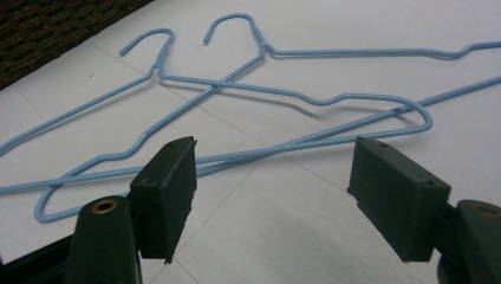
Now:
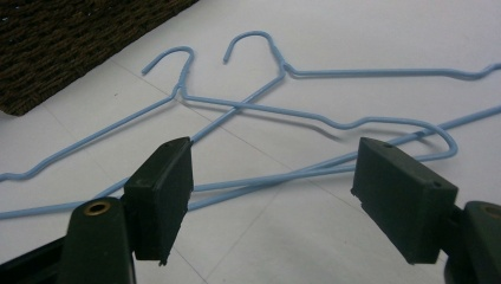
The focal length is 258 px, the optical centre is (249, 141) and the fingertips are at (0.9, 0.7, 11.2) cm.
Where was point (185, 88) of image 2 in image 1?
[162, 68]
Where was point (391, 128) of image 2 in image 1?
[369, 105]
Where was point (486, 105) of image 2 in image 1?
[463, 83]
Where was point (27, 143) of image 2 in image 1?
out of view
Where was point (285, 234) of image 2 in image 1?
[258, 210]
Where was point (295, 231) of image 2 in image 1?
[269, 206]
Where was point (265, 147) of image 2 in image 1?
[241, 124]
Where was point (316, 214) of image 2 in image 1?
[290, 190]
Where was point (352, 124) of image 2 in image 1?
[330, 101]
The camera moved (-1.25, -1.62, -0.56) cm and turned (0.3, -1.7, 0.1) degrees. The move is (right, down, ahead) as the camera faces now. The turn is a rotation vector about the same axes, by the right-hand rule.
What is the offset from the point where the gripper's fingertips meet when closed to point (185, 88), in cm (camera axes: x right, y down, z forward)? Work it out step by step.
Match in image 1: (162, 68)
Lens distortion: small
Corrected for the turn = (162, 68) rotated by (-0.3, 1.7, -0.1) degrees = (170, 70)
Disparity in y = 70 - 88 = -18 px
Pixels from centre = 70 - 141 = -71 px
Depth = (focal length * move down - pixels from centre * move ahead) / disparity = (258 * (-1.62) - (-71) * (-0.56)) / (-18) = (-417.96 - 39.76) / (-18) = -457.72 / (-18) = 25.4 cm
Right of the camera = (x - centre x) * depth / focal length = (185 - 249) * 25.4 / 258 = -6.3 cm
Down from the camera = (y - centre y) * depth / focal length = (88 - 141) * 25.4 / 258 = -5.2 cm
Offset = (right, down, depth) - fingertips = (-6.3, -5.2, 25.4) - (0.9, 0.7, 11.2) = (-7.2, -5.9, 14.2) cm
Would the fingertips close on that exact spot? no
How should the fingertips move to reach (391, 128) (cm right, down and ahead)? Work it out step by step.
Match in image 1: (369, 105)
Lens distortion: small
Corrected for the turn = (369, 105) rotated by (-0.3, 1.7, -0.1) degrees = (378, 106)
Disparity in y = 106 - 128 = -22 px
Pixels from centre = 106 - 141 = -35 px
Depth = (focal length * move down - pixels from centre * move ahead) / disparity = (258 * (-1.62) - (-35) * (-0.56)) / (-22) = (-417.96 - 19.6) / (-22) = -437.56 / (-22) = 19.9 cm
Right of the camera = (x - centre x) * depth / focal length = (391 - 249) * 19.9 / 258 = 11.0 cm
Down from the camera = (y - centre y) * depth / focal length = (128 - 141) * 19.9 / 258 = -1.0 cm
Offset = (right, down, depth) - fingertips = (11.0, -1.0, 19.9) - (0.9, 0.7, 11.2) = (10.1, -1.7, 8.7) cm
Would the fingertips close on that exact spot? no
